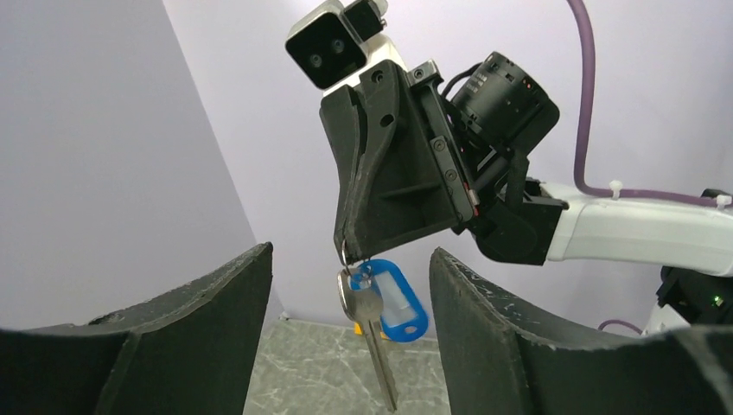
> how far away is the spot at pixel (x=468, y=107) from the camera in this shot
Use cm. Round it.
Close to 27 cm.
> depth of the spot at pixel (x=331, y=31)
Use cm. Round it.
Close to 23 cm.
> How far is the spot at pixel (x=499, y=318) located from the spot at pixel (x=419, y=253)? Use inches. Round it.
Looks like 29 in.
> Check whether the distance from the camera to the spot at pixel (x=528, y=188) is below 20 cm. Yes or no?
no
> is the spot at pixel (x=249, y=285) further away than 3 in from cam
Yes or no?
yes
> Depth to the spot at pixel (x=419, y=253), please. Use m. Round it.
I'd estimate 0.81 m.
